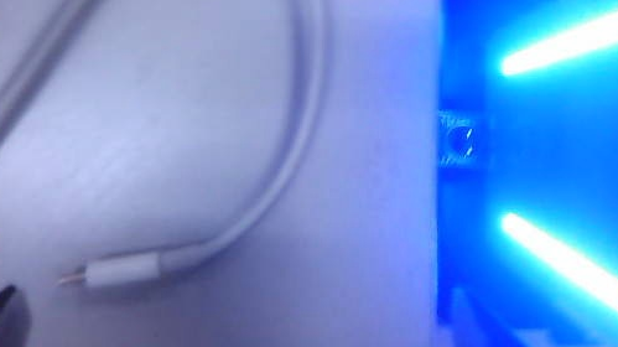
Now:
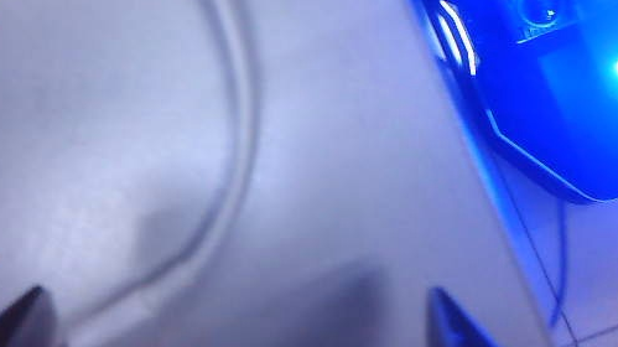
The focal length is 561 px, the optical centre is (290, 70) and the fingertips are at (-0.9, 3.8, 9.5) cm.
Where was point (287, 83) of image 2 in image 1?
[329, 150]
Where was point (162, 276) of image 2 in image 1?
[177, 249]
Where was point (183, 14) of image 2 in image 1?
[279, 67]
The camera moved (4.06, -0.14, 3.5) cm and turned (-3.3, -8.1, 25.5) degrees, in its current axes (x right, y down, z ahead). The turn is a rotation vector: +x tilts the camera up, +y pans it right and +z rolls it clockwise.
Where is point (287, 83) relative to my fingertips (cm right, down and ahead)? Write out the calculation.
Same point in image 1: (329, 150)
Lens distortion: small
Corrected for the turn = (329, 150) rotated by (3.3, 8.1, -25.5) degrees = (431, 77)
Disparity in x = 431 - 287 = 144 px
Pixels from centre = 431 - 290 = 141 px
Depth = (focal length * move right - pixels from centre * move ahead) / disparity = (561 * 4.06 - 141 * 3.5) / 144 = (2277.66 - 493.5) / 144 = 1784.16 / 144 = 12.4 cm
Right of the camera = (x - centre x) * depth / focal length = (287 - 290) * 12.4 / 561 = -0.1 cm
Down from the camera = (y - centre y) * depth / focal length = (83 - 70) * 12.4 / 561 = 0.3 cm
From the fingertips = (right, down, depth) - fingertips = (-0.1, 0.3, 12.4) - (-0.9, 3.8, 9.5) = (0.8, -3.5, 2.9) cm
Between the fingers? no
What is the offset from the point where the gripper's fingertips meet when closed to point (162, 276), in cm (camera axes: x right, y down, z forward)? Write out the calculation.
Same point in image 1: (177, 249)
Lens distortion: small
Corrected for the turn = (177, 249) rotated by (3.3, 8.1, -25.5) degrees = (335, 227)
Disparity in x = 335 - 162 = 173 px
Pixels from centre = 335 - 290 = 45 px
Depth = (focal length * move right - pixels from centre * move ahead) / disparity = (561 * 4.06 - 45 * 3.5) / 173 = (2277.66 - 157.5) / 173 = 2120.16 / 173 = 12.3 cm
Right of the camera = (x - centre x) * depth / focal length = (162 - 290) * 12.3 / 561 = -2.8 cm
Down from the camera = (y - centre y) * depth / focal length = (276 - 70) * 12.3 / 561 = 4.5 cm
From the fingertips = (right, down, depth) - fingertips = (-2.8, 4.5, 12.3) - (-0.9, 3.8, 9.5) = (-1.9, 0.7, 2.8) cm
Between the fingers? no
